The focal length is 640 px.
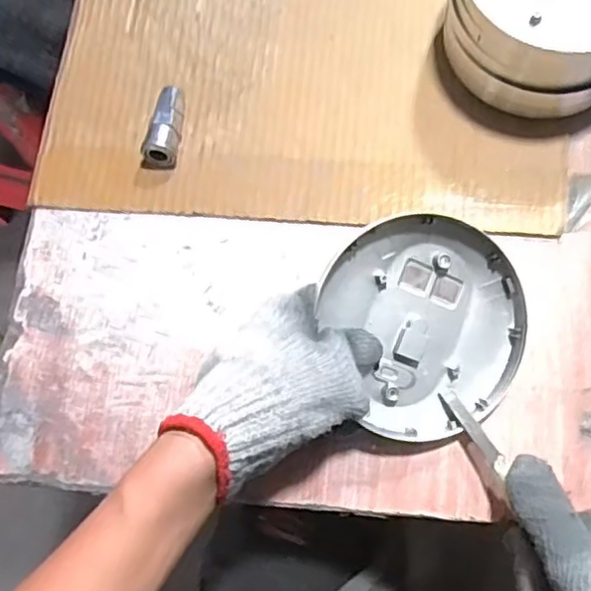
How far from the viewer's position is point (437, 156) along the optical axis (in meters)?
0.451

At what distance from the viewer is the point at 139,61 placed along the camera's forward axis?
1.645 feet

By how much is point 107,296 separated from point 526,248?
0.950 ft

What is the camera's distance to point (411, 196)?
1.460 feet

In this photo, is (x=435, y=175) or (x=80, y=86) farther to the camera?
(x=80, y=86)

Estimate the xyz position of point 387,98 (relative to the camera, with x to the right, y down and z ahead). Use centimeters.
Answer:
(6.8, -14.3, 47.0)

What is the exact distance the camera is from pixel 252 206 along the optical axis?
461 millimetres

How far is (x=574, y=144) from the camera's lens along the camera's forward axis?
44.7 cm

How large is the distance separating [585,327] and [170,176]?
0.308 metres

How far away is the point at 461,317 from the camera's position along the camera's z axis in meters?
0.404

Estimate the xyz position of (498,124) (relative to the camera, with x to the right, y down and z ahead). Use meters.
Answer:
(0.147, -0.122, 0.456)

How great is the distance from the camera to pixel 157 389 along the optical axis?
16.99 inches

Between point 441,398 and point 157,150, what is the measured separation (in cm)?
25.6

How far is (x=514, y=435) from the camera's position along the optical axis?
39.3 centimetres

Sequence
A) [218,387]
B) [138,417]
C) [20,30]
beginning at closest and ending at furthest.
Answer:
1. [218,387]
2. [138,417]
3. [20,30]

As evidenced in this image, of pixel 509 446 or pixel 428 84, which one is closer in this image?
pixel 509 446

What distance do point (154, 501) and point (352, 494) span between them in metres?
0.132

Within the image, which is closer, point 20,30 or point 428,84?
point 428,84

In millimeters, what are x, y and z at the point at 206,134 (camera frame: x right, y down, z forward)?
(-62, -115, 479)

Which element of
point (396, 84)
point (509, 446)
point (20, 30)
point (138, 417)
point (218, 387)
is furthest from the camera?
point (20, 30)

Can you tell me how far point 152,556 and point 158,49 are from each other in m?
0.363

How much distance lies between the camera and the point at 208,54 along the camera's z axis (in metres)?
0.497
